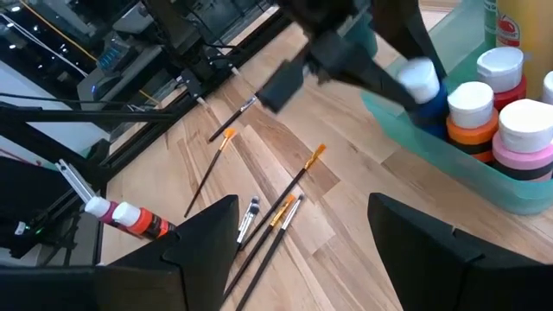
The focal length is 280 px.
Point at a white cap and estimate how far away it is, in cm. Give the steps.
Location: (417, 77)
Opposite edges: (407, 62), (436, 95)
Apparent size = sqrt((436 - 407)^2 + (95 - 62)^2) = 44 px
Actual size: about 3.3 cm
Distance = focal length * actual size / apparent size = 280 * 3.3 / 44 = 21.0 cm
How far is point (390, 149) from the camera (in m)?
0.32
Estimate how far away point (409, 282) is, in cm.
7.8
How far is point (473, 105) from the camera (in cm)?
18.9
